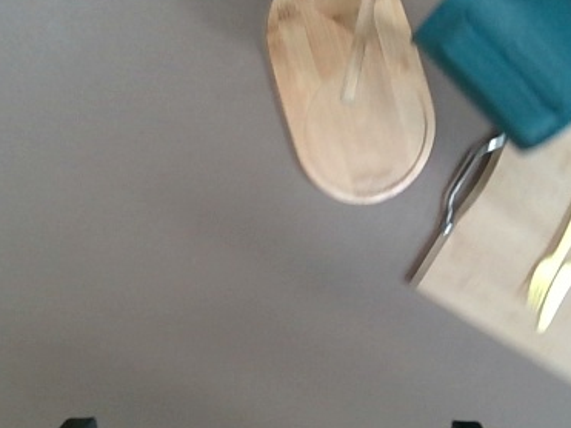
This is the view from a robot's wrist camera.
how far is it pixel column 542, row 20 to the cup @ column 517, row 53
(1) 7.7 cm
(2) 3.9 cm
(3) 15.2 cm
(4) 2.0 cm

4

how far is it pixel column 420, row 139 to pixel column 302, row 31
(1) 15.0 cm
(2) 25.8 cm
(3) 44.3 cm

1

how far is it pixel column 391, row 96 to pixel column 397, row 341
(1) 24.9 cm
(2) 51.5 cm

1

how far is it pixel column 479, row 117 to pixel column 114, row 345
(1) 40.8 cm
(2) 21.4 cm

1

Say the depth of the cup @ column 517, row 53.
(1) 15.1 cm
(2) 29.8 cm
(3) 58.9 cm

2

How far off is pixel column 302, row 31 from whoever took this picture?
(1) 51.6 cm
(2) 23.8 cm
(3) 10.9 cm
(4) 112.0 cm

1

